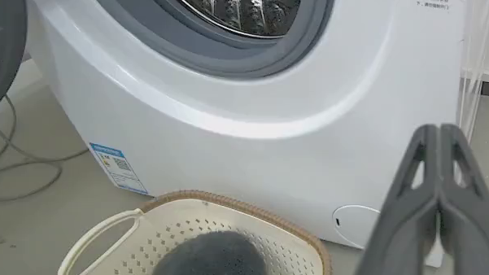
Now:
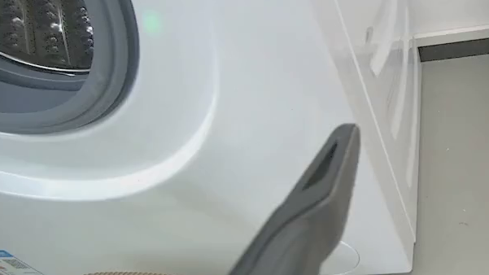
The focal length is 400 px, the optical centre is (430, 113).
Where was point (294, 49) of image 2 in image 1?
[437, 75]
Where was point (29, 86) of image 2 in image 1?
[202, 34]
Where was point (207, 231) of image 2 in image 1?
[298, 184]
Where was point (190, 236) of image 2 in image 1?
[282, 184]
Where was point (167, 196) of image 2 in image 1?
[284, 148]
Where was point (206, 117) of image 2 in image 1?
[344, 100]
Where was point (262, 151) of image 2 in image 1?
[375, 137]
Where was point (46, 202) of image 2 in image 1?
[186, 124]
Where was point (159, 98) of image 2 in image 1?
[315, 76]
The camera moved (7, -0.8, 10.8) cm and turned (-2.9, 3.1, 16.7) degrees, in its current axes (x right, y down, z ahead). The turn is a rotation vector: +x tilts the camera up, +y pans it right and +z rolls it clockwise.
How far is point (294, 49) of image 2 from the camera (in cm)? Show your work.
In image 1: (437, 75)
Lens distortion: small
With the camera's turn undone = (437, 75) rotated by (2.9, -3.1, -16.7) degrees = (401, 57)
Parallax in x = 401 - 294 = 107 px
Pixels from centre = 401 - 430 = -29 px
Depth = (focal length · move right - pixels from centre · move ahead) / parallax = (400 · 7 - (-29) · 10.8) / 107 = (2800 - (-313.2)) / 107 = 3113.2 / 107 = 29.1 cm
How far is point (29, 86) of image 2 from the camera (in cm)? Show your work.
In image 1: (202, 34)
Lens distortion: too large to triangulate
Depth ≈ 41.8 cm
